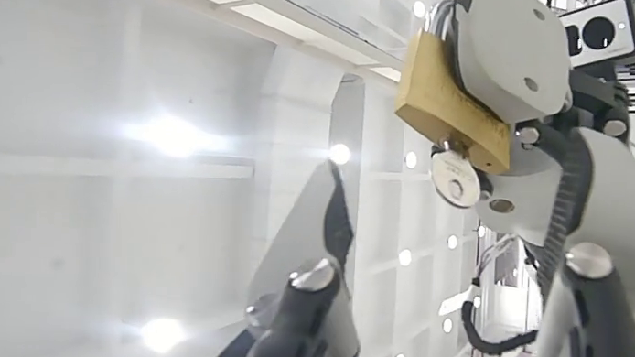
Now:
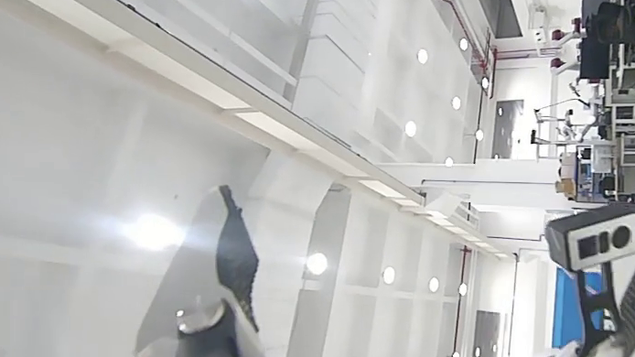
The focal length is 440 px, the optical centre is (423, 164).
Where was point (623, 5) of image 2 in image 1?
out of view
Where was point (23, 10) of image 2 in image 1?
out of view
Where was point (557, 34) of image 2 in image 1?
out of view
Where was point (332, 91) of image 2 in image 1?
out of view
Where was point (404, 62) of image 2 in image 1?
out of view
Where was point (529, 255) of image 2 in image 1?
hidden
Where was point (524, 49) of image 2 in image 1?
out of view
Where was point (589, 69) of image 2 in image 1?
out of view
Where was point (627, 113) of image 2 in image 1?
out of view
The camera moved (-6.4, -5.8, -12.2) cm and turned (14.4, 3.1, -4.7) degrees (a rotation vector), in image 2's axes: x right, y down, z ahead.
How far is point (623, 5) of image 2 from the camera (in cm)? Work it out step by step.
Match in image 1: out of view, so can't triangulate
Estimated depth ≈ 471.6 cm
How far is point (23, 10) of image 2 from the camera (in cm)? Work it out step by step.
Match in image 1: out of view, so can't triangulate
Estimated depth ≈ 256.9 cm
